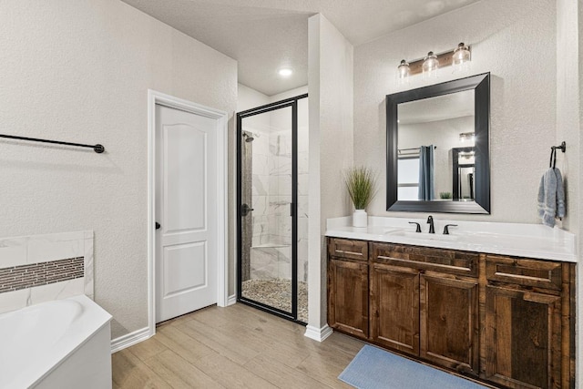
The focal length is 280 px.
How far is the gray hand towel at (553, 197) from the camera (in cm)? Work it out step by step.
Edges: (550, 167), (552, 227)
True size ≈ 37.4 cm
Apparent size = √((552 - 550)² + (227 - 167)²) = 60 px
Distance = focal length × true size / apparent size = 280 × 37.4 / 60 = 174.5 cm
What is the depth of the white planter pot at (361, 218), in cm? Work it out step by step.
Edges: (360, 209), (360, 227)
True size ≈ 17.2 cm
Apparent size = 227 - 209 = 18 px
Distance = focal length × true size / apparent size = 280 × 17.2 / 18 = 267.6 cm
